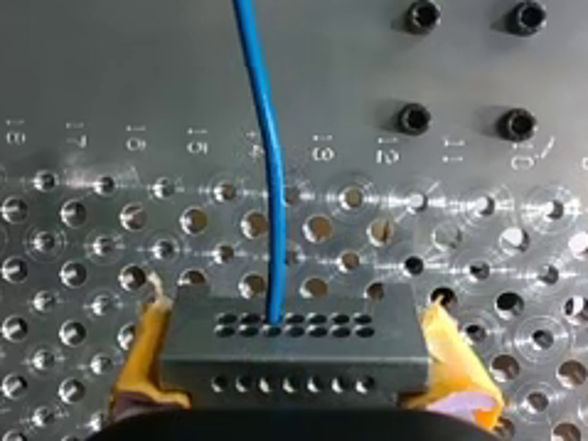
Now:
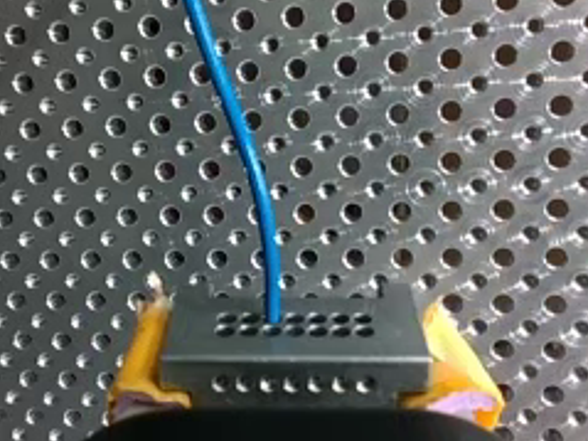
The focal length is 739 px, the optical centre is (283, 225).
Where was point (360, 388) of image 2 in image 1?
moved
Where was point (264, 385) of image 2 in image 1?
moved
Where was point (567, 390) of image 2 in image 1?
out of view
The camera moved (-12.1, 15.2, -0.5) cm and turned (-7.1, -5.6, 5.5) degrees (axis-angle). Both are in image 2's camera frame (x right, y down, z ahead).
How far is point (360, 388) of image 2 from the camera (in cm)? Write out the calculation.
Match in image 1: it moved, so can't triangulate
Estimated depth ≈ 11.3 cm
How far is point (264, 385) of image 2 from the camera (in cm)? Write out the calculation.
Match in image 1: it moved, so can't triangulate
Estimated depth ≈ 11.3 cm
